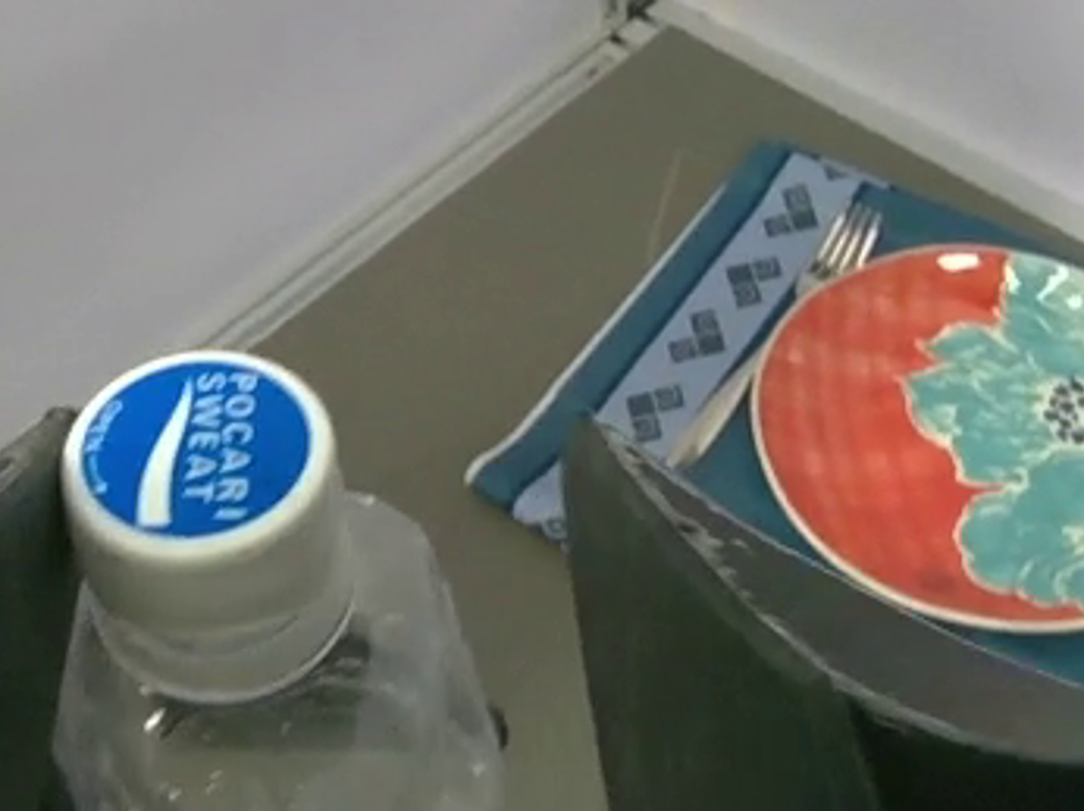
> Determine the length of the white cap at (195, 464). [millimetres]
about 40 millimetres
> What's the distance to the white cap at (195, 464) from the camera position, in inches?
about 5.1 inches
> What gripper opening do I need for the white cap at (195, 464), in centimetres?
about 2.7 centimetres
